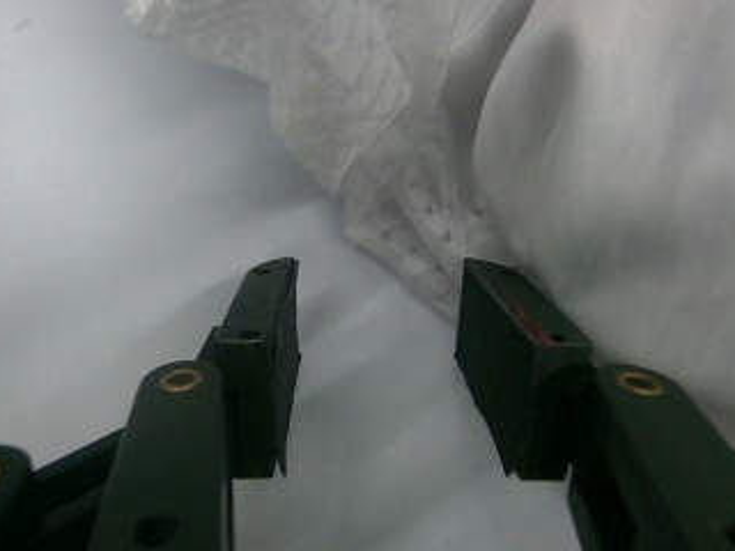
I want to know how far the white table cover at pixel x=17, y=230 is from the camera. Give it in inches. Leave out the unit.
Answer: 4.5
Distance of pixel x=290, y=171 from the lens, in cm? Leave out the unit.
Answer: 12.5
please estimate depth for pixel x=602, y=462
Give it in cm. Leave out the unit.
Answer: 6.6
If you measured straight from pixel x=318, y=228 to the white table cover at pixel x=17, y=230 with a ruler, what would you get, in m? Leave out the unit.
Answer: 0.073
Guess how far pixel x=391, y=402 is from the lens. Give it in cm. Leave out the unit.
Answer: 11.4
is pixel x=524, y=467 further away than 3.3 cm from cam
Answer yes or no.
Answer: Yes
